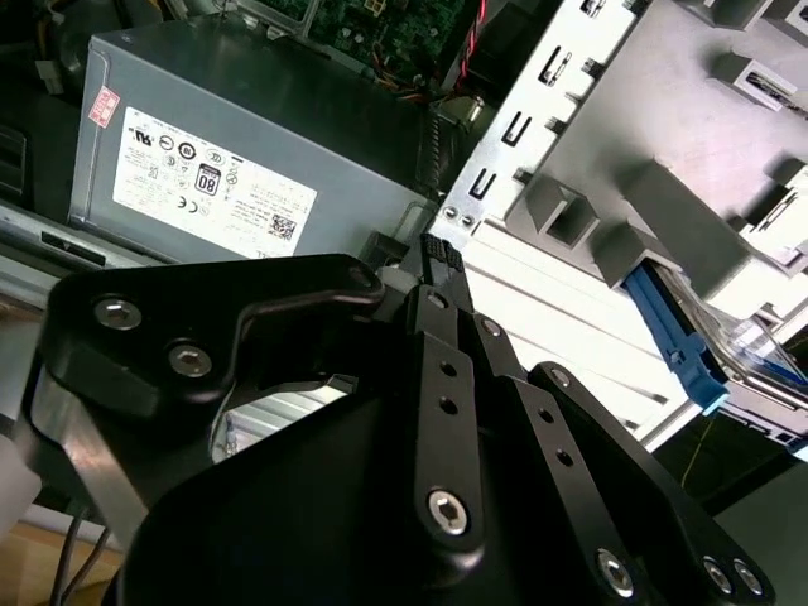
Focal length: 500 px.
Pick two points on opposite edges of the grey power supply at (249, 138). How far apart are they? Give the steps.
Physical size: about 16.0 cm
Endpoints: (80, 138), (431, 138)
Apparent size = 431 - 80 = 351 px
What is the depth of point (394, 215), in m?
0.205
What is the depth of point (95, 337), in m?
0.068
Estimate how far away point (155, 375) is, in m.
0.067
